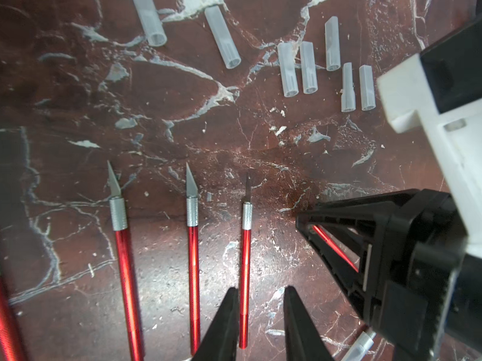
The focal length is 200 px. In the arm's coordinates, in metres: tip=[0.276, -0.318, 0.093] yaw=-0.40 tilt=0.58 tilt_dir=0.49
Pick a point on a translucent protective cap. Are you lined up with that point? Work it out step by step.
Translucent protective cap: pixel (213, 15)
Spot straight below the gripper: (224, 243)
Gap right in the image ≈ -0.008 m
Gap up in the image ≈ 0.166 m
Image right, in the arm's axes = (cos(yaw), sin(yaw)) = (cos(-0.40), sin(-0.40)) = (0.921, -0.389)
Image up, in the arm's axes = (-sin(yaw), cos(yaw)) = (0.389, 0.921)
Move = gap right × image right + gap up × image up = -0.008 × (0.921, -0.389) + 0.166 × (0.389, 0.921) = (0.057, 0.156) m
New position = tip + move = (0.276, -0.318) + (0.057, 0.156) = (0.333, -0.162) m
Length of the move = √(0.057² + 0.156²) = 0.166 m
Lined up (within 0.02 m)? 0.166 ≥ 0.02, so no
